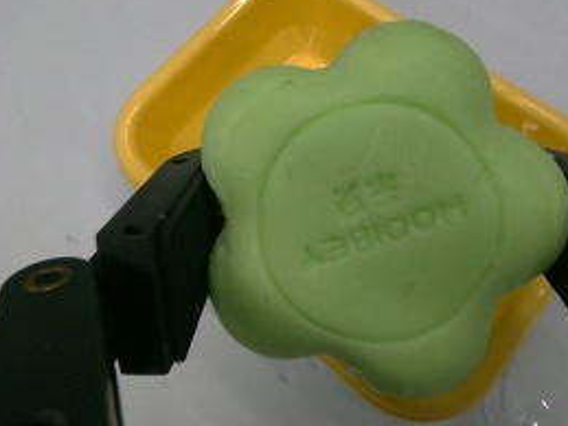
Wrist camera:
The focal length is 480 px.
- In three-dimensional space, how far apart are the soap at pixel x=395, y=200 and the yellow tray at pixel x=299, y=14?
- ~0.117 m
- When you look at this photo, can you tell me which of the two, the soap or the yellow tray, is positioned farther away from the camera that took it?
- the yellow tray
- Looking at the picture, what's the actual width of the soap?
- ~0.055 m
